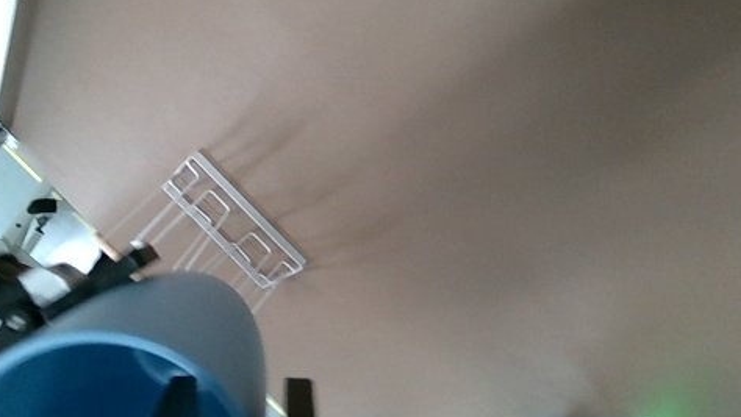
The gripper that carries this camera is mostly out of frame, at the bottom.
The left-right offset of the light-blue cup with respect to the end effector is 6.1 cm to the left.
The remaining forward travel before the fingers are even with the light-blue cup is 5.0 cm.
